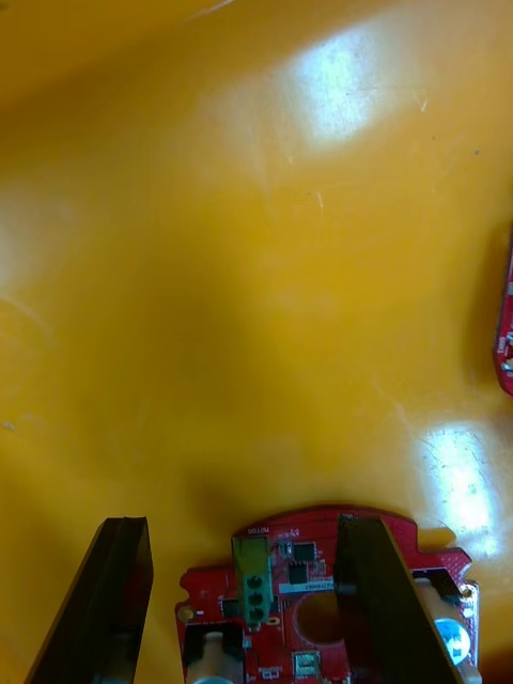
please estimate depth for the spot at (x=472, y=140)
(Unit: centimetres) 8.9 centimetres
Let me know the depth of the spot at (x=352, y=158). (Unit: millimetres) 90 millimetres
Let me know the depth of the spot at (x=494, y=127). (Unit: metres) 0.088 metres
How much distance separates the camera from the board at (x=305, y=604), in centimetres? 12.6 centimetres
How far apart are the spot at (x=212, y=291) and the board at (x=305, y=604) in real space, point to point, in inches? 3.9 inches
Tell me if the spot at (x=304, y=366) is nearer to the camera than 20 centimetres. yes
